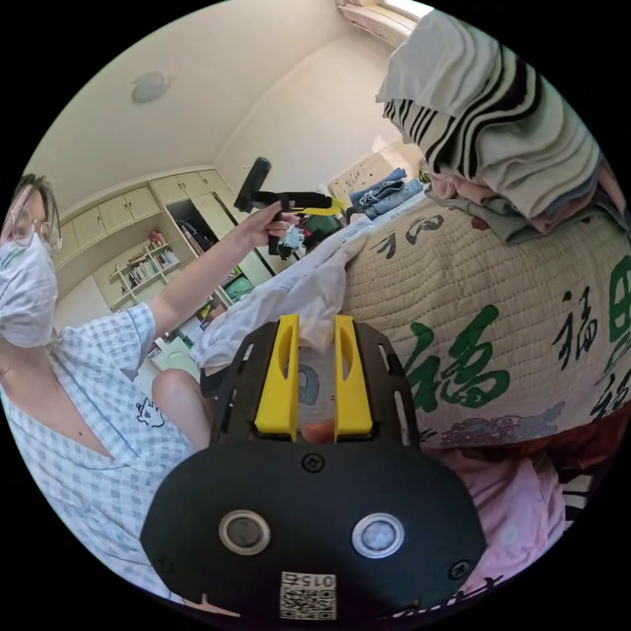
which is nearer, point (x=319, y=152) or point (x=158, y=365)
point (x=158, y=365)
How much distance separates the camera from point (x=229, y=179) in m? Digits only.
2.24
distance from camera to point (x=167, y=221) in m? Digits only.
1.67
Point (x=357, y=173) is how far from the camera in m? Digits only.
1.67
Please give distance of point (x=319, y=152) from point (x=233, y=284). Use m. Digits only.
1.95
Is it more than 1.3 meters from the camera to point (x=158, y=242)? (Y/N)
Y
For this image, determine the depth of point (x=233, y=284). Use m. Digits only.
2.19
